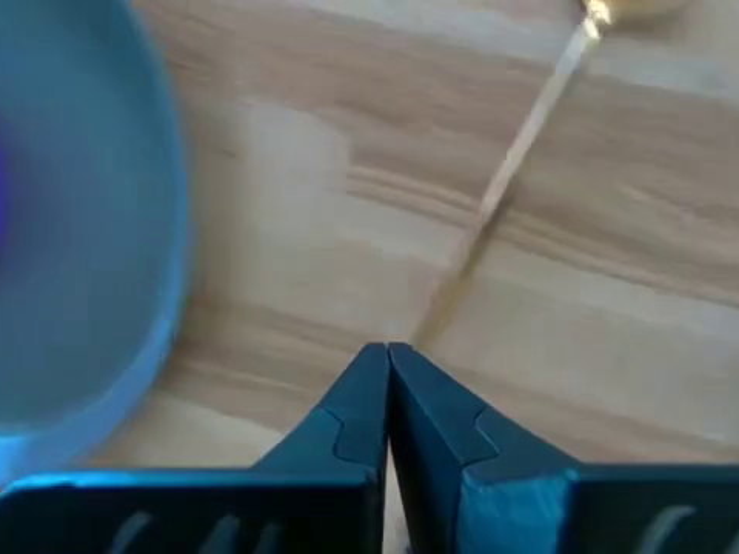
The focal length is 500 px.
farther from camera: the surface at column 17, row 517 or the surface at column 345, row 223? the surface at column 345, row 223
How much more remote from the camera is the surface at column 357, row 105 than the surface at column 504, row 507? around 13.8 centimetres
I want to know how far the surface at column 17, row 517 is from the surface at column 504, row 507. around 4.1 centimetres
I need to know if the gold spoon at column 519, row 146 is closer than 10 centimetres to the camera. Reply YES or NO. NO
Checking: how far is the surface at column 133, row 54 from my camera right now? around 19.3 centimetres
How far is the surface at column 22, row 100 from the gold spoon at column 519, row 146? around 20.3 centimetres
